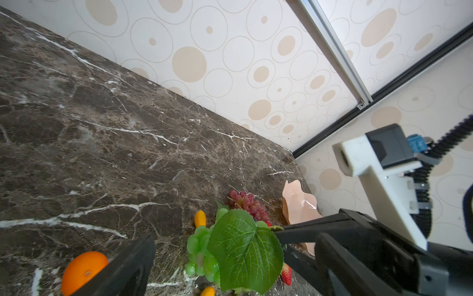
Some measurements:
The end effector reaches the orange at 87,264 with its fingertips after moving 6.9 inches to the left, 4.7 inches down and 2.3 inches forward.
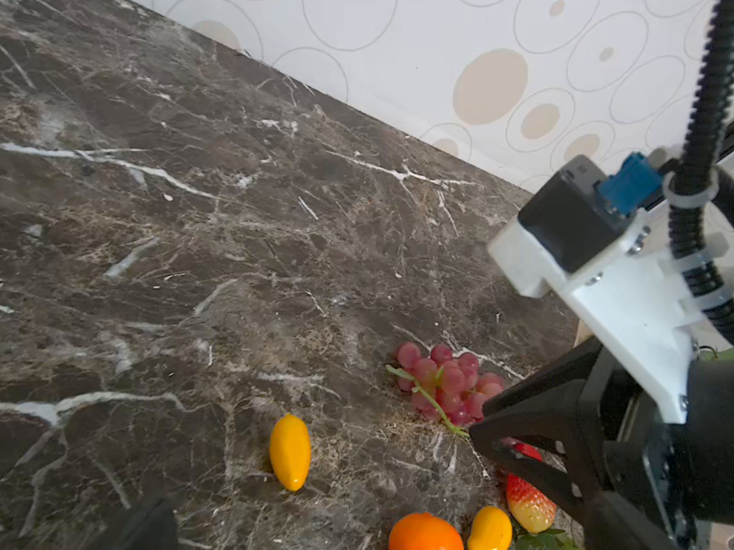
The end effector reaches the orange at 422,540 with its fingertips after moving 1.1 inches to the right, 5.8 inches down and 3.7 inches forward.
